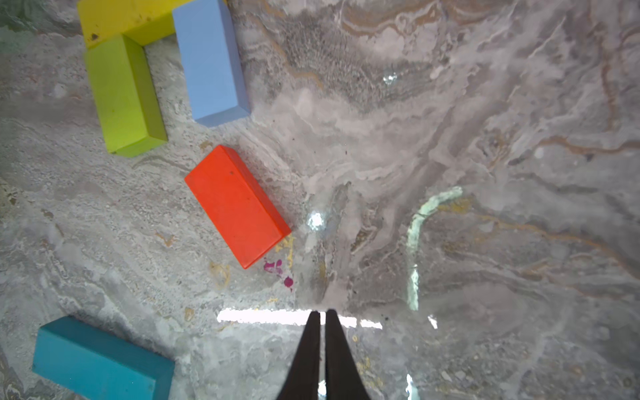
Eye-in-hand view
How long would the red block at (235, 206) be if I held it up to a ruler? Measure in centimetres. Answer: It measures roughly 6.0 cm.
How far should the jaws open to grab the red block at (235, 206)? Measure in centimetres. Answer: Maybe 3.2 cm.
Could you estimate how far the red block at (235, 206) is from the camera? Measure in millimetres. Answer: 123 mm from the camera.
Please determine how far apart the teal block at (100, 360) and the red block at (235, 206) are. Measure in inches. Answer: approx 5.1 in
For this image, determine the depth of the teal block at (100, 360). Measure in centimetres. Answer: Looks like 14.0 cm.
